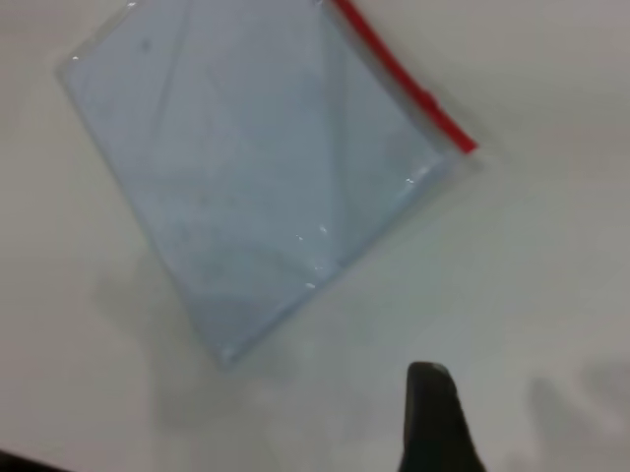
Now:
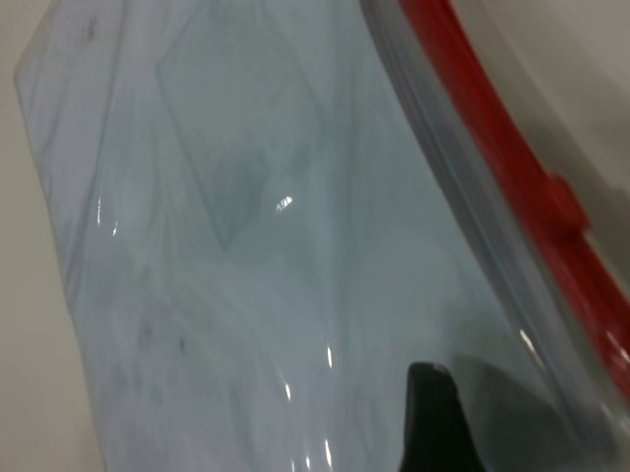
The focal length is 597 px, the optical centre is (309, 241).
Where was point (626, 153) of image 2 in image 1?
[440, 105]
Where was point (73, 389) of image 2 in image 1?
[127, 265]
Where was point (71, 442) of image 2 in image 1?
[125, 298]
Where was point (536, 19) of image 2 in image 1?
[409, 64]
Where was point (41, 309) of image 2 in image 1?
[93, 224]
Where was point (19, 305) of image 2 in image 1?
[65, 227]
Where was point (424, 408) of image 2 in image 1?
on the gripper
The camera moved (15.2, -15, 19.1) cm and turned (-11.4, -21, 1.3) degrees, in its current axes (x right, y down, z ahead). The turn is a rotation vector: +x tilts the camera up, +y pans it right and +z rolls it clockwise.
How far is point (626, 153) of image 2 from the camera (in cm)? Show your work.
Same point in image 1: (440, 105)
Lens distortion: small
Without the rotation = (440, 105) rotated by (11.4, 21, -1.3) degrees = (720, -74)
Disparity in y = -74 − 153 = -227 px
Pixels from centre = -74 − 241 = -315 px
Depth = (focal length × move down − pixels from centre × move ahead) ÷ disparity = (597 × (-15) − (-315) × 19.1) ÷ (-227) = (-8955 − (-6016.5)) ÷ (-227) = -2938.5 ÷ (-227) = 12.9 cm
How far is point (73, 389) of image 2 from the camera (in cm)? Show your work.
Same point in image 1: (127, 265)
Lens distortion: small
Without the rotation = (127, 265) rotated by (11.4, 21, -1.3) degrees = (350, 147)
Disparity in x = 350 − 73 = 277 px
Pixels from centre = 350 − 309 = 41 px
Depth = (focal length × move right − pixels from centre × move ahead) ÷ disparity = (597 × 15.2 − 41 × 19.1) ÷ 277 = (9074.4 − 783.1) ÷ 277 = 8291.3 ÷ 277 = 29.9 cm
